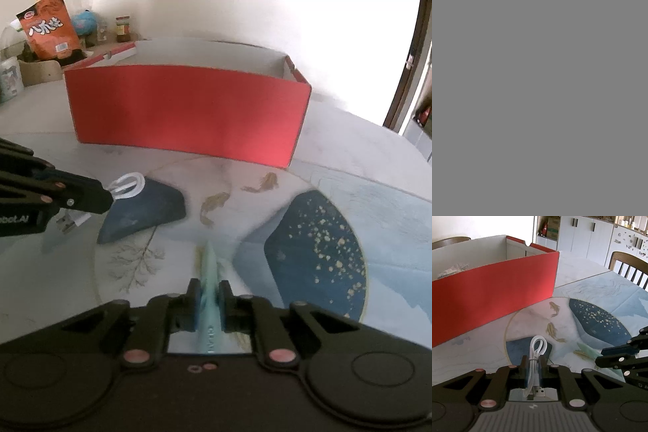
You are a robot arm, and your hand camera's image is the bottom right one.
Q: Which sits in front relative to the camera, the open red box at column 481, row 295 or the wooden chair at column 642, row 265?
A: open red box
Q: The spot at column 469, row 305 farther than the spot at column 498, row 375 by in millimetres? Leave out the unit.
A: 121
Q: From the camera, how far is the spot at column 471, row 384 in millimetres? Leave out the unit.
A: 74
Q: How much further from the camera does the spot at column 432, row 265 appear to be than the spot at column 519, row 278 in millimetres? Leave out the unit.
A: 37
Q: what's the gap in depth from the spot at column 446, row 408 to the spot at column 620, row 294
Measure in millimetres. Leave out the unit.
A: 356
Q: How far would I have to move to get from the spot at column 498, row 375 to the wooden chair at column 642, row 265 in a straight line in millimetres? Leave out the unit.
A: 1112
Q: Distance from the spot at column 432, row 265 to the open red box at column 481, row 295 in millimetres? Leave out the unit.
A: 213
